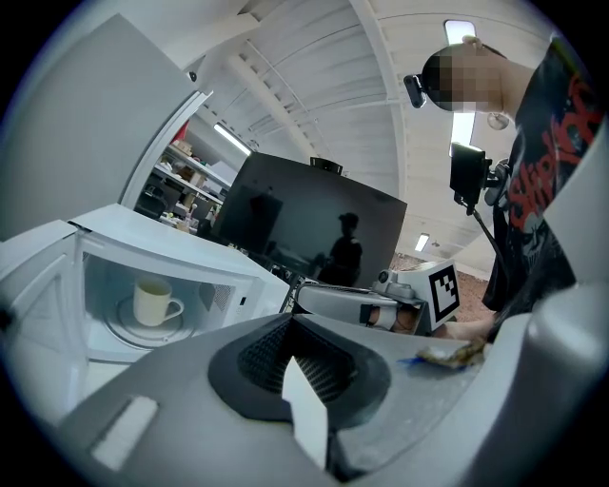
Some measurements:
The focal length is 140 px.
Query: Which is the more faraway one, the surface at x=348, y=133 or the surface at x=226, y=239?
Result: I'd go with the surface at x=348, y=133.
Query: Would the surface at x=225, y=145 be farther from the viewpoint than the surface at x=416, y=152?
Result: Yes.
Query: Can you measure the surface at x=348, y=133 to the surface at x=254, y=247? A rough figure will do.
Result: roughly 197 centimeters
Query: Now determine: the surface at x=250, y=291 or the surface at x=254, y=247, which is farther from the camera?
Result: I think the surface at x=254, y=247.
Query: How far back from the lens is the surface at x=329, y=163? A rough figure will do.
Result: It's 96 centimeters away.
